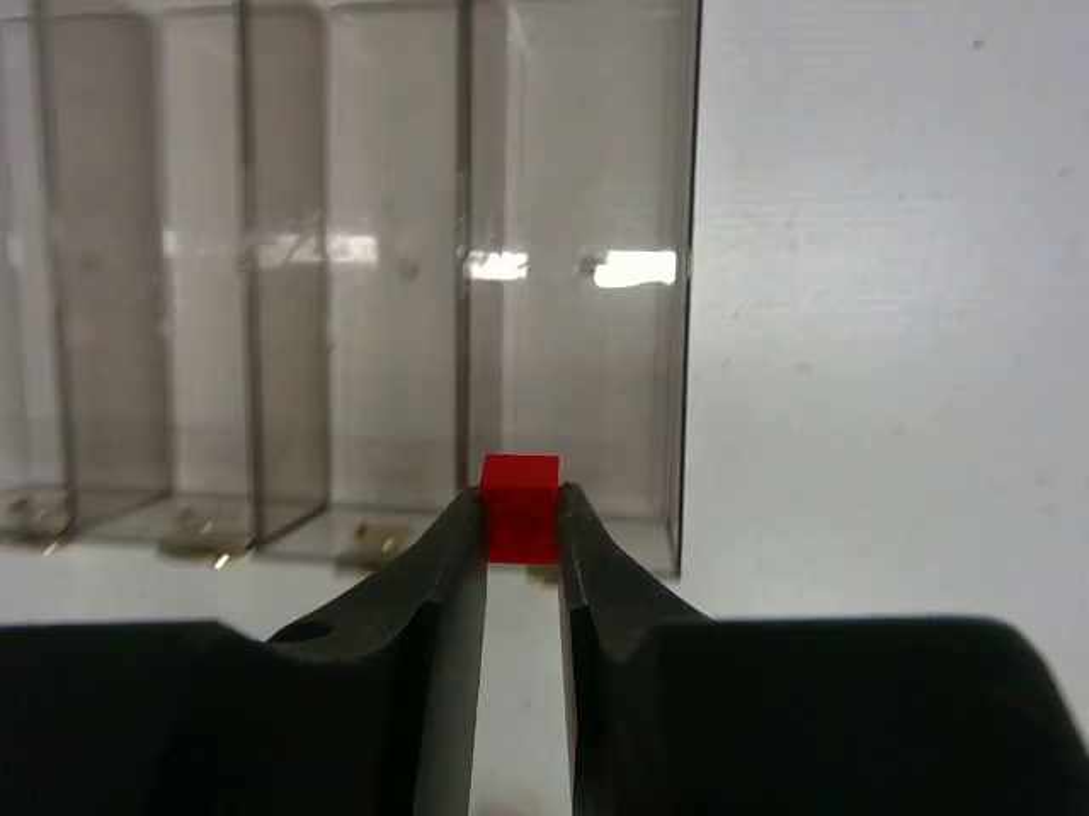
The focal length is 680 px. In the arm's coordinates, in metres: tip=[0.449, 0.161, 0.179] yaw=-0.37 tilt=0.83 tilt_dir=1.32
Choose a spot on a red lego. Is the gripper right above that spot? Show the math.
Red lego: pixel (519, 483)
Going straight down, the gripper lands at: (524, 499)
Gap right in the picture ≈ 0.001 m
Gap up in the picture ≈ 0.006 m
Picture right, in the arm's axes = (cos(yaw), sin(yaw)) = (cos(-0.37), sin(-0.37)) = (0.932, -0.362)
Picture up, in the arm's axes = (-sin(yaw), cos(yaw)) = (0.362, 0.932)
Move = gap right × picture right + gap up × picture up = 0.001 × (0.932, -0.362) + 0.006 × (0.362, 0.932) = (0.003, 0.005) m
Target = tip + move = (0.449, 0.161) + (0.003, 0.005) = (0.452, 0.166) m
Distance to move = √(0.003² + 0.005²) = 0.006 m
Lined up (within 0.02 m)? 0.006 < 0.02, so yes
